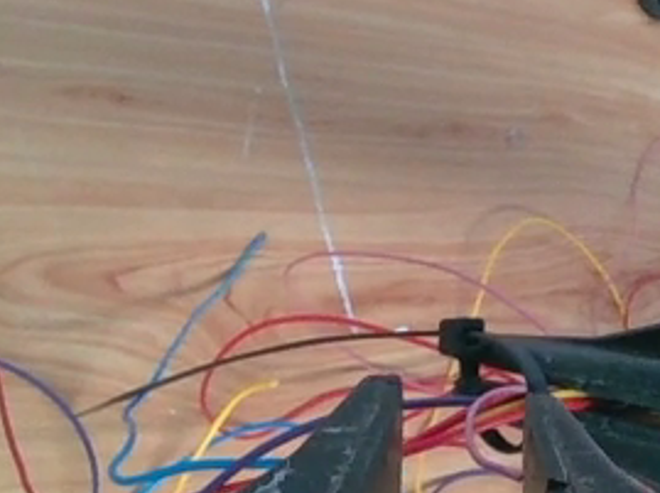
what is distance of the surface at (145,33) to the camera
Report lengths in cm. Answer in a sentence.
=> The camera sees the surface at (145,33) at a depth of 37.2 centimeters.
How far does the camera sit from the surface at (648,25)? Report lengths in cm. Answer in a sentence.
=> From the lens, the surface at (648,25) is about 51.0 centimeters away.
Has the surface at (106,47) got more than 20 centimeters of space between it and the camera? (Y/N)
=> Y
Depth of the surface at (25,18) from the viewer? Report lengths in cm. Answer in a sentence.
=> The estimated depth of the surface at (25,18) from the camera is 35.3 centimeters.
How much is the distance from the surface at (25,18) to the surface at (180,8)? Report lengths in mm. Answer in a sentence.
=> Measured point to point, the surface at (25,18) and the surface at (180,8) are 58 millimeters apart.
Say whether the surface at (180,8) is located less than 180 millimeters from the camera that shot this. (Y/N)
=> N
